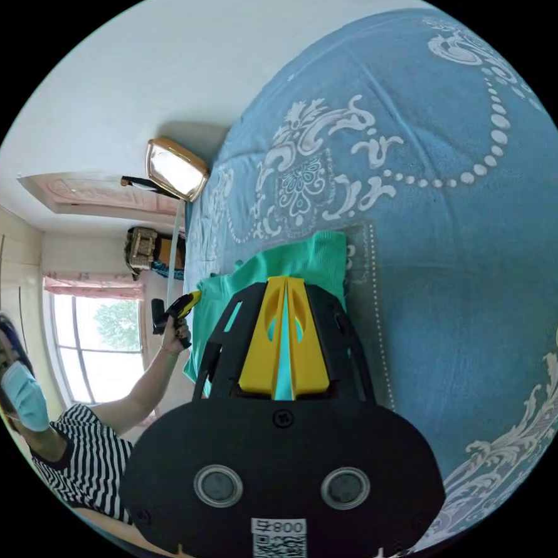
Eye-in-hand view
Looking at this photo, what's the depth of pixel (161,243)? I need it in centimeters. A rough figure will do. ~218 centimeters
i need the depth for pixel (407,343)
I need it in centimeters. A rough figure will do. ~11 centimeters
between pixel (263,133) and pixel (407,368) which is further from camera Pixel (263,133)
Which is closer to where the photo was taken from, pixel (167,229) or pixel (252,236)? Pixel (252,236)
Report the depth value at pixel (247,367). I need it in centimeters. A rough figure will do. ~6 centimeters
